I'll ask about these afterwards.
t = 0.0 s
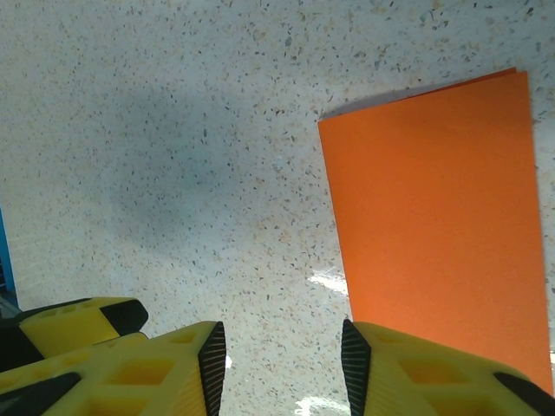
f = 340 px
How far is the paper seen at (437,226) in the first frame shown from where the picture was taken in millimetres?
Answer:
That's 171 mm.
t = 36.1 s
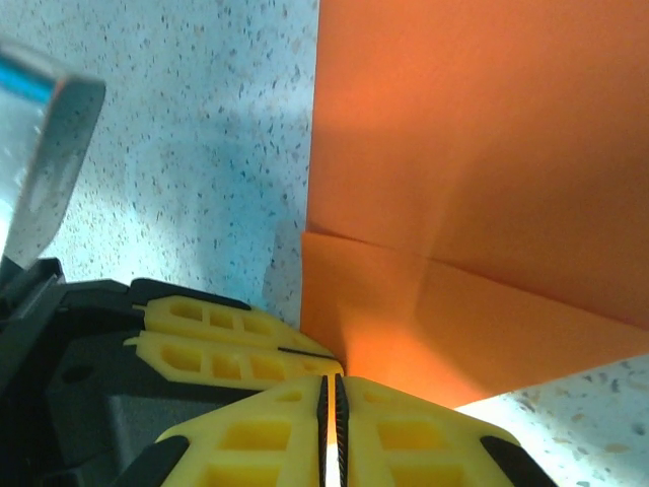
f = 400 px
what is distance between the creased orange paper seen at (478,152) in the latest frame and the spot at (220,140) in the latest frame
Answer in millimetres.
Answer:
About 100 mm apart.
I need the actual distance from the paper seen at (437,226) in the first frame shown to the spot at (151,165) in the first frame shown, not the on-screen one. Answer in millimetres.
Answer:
It's about 220 mm.
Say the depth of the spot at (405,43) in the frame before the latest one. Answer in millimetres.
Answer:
I'd say 162 mm.
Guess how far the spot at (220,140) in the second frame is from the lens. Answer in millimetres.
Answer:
Its depth is about 154 mm.
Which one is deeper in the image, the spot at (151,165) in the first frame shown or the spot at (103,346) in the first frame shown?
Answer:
The more distant is the spot at (151,165) in the first frame shown.
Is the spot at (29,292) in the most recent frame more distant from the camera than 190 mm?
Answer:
no
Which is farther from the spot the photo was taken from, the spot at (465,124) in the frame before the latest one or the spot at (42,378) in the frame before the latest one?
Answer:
The spot at (465,124) in the frame before the latest one sits farther back.
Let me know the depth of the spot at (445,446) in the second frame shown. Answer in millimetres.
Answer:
62 mm, roughly.
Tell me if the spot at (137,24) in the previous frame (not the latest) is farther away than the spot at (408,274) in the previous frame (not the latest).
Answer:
yes
